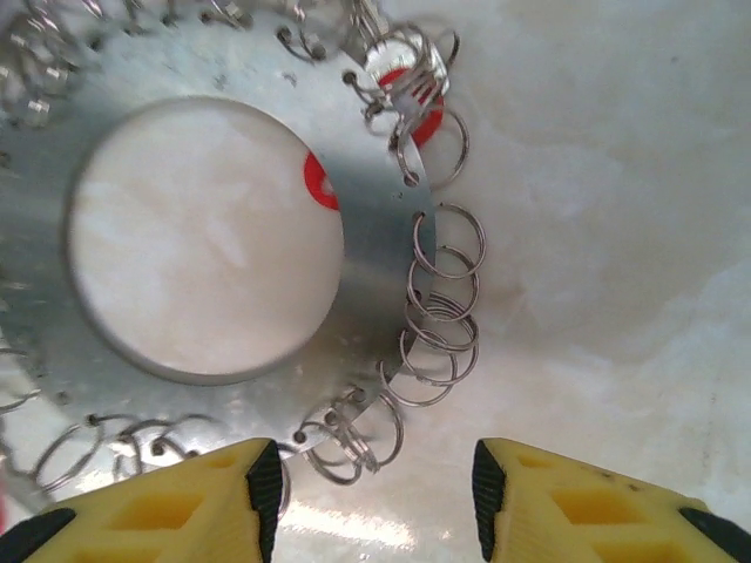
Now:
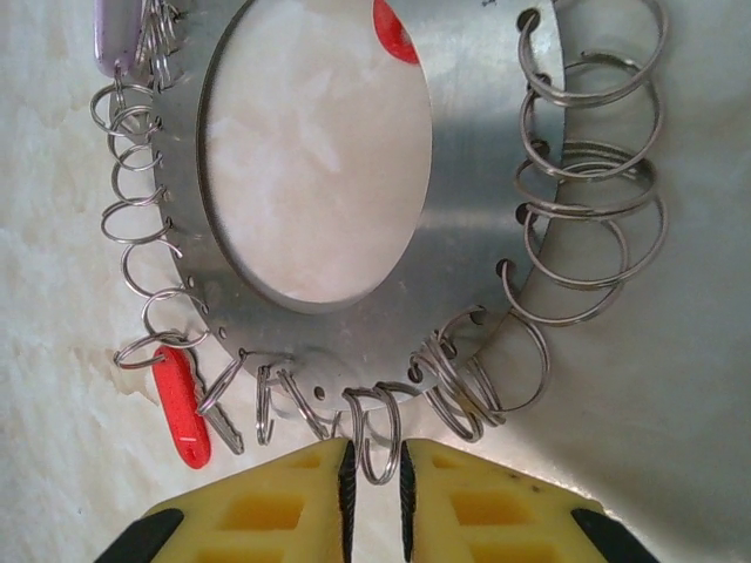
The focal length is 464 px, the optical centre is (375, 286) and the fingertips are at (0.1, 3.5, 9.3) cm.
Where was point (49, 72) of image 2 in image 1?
out of view
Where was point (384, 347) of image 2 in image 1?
[274, 416]
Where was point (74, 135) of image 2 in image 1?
out of view
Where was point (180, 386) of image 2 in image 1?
out of view
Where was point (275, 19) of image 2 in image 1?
[194, 120]
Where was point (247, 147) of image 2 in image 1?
[134, 218]
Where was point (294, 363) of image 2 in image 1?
[166, 429]
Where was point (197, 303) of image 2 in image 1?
[26, 363]
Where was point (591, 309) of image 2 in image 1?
[436, 398]
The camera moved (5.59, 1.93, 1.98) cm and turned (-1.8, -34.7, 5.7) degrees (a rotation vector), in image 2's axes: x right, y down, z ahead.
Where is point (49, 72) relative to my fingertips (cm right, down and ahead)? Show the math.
Same point in image 1: out of view, so can't triangulate
Estimated depth ~ 21.0 cm
Right of the camera ~ -15.0 cm
Down from the camera ~ -9.9 cm
Offset = (right, down, depth) - fingertips = (-15.0, -9.9, 21.0) - (0.1, 3.5, 9.3) = (-15.1, -13.4, 11.7) cm
Between the fingers? no
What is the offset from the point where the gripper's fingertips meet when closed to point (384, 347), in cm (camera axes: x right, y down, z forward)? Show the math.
Same point in image 1: (274, 416)
Lens distortion: small
With the camera's turn undone = (274, 416) rotated by (1.8, 34.7, -5.7) degrees = (580, 403)
Parallax in x = 580 - 384 = 196 px
Pixels from centre = 580 - 375 = 205 px
Depth = (focal length * move right - pixels from centre * move ahead) / parallax = (464 * 5.59 - 205 * 1.98) / 196 = (2593.76 - 405.9) / 196 = 2187.86 / 196 = 11.2 cm
Right of the camera = (x - centre x) * depth / focal length = (384 - 375) * 11.2 / 464 = 0.2 cm
Down from the camera = (y - centre y) * depth / focal length = (347 - 286) * 11.2 / 464 = 1.5 cm
Offset = (right, down, depth) - fingertips = (0.2, 1.5, 11.2) - (0.1, 3.5, 9.3) = (0.1, -2.0, 1.9) cm
Between the fingers? no
